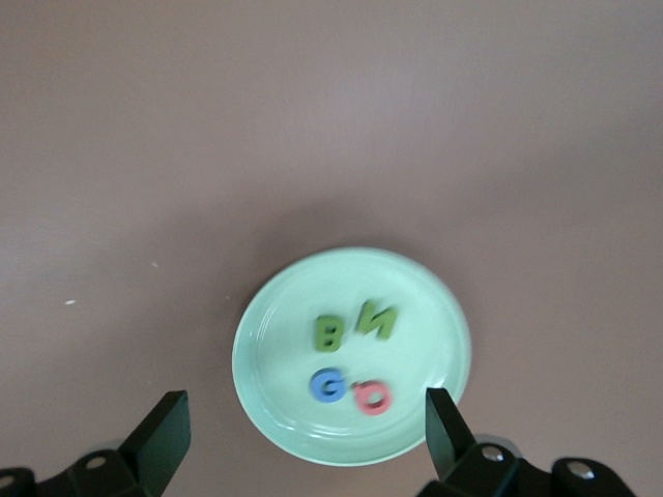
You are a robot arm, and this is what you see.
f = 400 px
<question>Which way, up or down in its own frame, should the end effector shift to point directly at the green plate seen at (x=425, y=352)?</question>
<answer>It's down in the gripper's frame.</answer>
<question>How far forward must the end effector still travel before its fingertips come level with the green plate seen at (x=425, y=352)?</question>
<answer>Looks like 7.3 in.</answer>
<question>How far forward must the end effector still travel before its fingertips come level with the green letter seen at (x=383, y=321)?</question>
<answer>Looks like 7.1 in.</answer>
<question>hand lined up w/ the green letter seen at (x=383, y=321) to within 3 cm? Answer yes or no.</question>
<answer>no</answer>
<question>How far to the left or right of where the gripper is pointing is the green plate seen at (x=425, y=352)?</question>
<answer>3.7 in to the right, approximately.</answer>
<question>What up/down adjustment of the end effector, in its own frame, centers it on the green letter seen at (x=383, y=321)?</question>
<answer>It's 0.9 in down in the gripper's frame.</answer>
